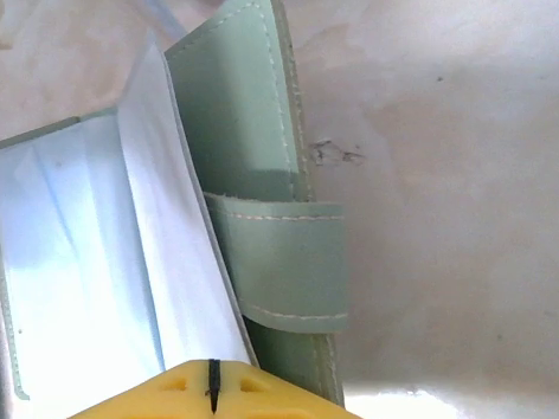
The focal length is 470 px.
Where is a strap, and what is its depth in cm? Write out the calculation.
Pixel: (290, 265)
Edges: (276, 202), (276, 329)
Size in pixels = 329 − 202 = 127 px
Actual size ≈ 2.4 cm
Depth = focal length × actual size ÷ size in pixels = 470 × 2.4 ÷ 127 = 8.9 cm
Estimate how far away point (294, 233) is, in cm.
8.3
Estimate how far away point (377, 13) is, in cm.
10.8
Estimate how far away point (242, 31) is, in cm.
9.2
